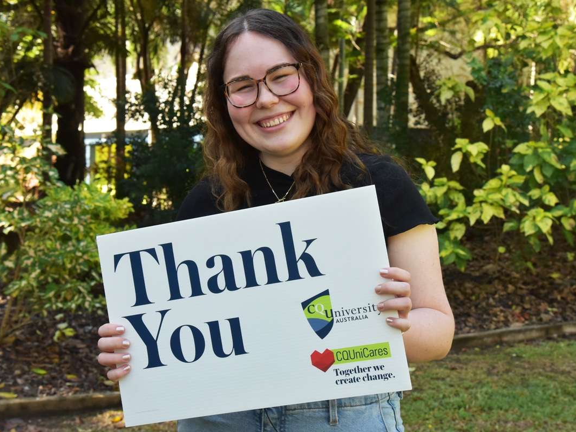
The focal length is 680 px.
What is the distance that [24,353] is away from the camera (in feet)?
16.8

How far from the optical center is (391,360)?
1.65m

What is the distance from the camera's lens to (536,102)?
552 centimetres

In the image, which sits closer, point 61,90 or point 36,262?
point 36,262

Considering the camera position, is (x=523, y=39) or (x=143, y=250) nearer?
(x=143, y=250)

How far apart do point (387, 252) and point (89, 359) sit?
13.1ft

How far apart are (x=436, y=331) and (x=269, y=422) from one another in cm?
48

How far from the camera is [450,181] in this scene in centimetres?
564

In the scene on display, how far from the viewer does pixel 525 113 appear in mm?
6248

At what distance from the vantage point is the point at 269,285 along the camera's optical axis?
169 centimetres

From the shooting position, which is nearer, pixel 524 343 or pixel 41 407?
pixel 41 407

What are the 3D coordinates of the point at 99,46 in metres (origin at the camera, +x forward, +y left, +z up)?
(14.43, 3.98, 3.56)

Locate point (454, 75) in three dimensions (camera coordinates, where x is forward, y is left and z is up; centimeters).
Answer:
(630, -154, 129)

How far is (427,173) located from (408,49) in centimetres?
238

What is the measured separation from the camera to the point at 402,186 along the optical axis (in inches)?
68.3

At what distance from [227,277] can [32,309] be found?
4066 mm

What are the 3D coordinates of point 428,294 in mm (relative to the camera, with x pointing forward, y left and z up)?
(1701, -351, -196)

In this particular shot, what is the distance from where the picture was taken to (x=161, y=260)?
1.72 meters

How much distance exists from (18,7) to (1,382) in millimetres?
5475

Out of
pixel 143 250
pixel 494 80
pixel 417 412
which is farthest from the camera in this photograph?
pixel 494 80

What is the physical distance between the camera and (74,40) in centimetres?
1057

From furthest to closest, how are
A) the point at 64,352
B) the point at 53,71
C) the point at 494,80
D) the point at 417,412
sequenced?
the point at 53,71 → the point at 494,80 → the point at 64,352 → the point at 417,412

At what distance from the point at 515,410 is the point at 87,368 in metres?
3.02
